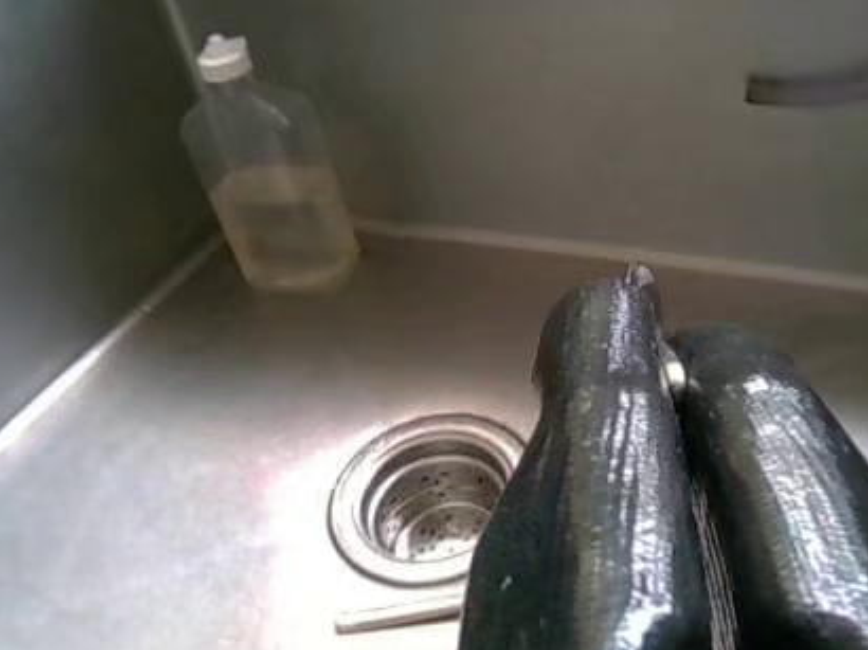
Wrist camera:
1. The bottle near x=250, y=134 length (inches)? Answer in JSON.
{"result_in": 6.8}
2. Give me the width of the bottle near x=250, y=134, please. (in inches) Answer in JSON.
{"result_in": 3.2}
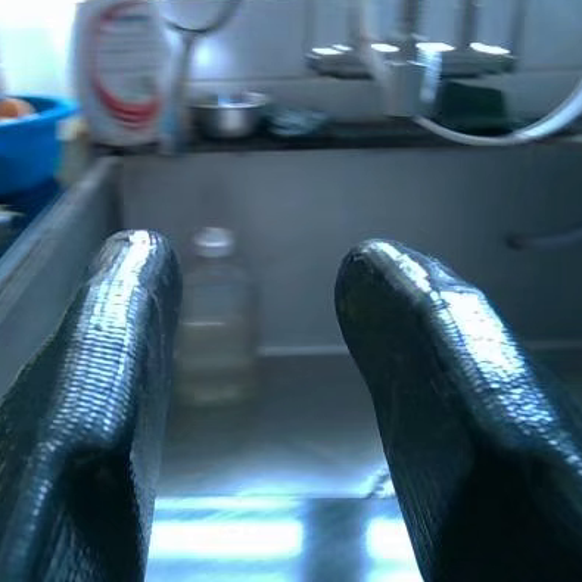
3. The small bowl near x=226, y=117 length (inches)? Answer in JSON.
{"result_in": 2.6}
